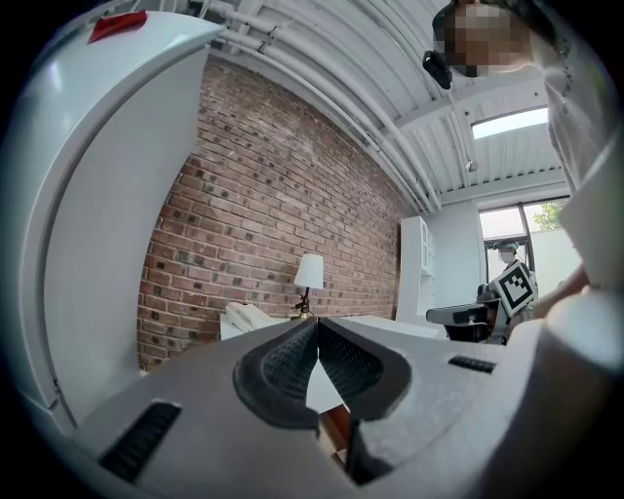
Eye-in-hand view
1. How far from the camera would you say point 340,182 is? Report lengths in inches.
Approximately 46.4 in
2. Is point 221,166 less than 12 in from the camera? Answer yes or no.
No
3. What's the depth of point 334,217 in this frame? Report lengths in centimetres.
Approximately 109.3 cm
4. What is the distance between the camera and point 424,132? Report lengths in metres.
Approximately 1.300 m
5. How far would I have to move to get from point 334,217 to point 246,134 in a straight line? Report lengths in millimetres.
Approximately 824 mm
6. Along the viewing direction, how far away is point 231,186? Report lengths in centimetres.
Approximately 67.5 cm
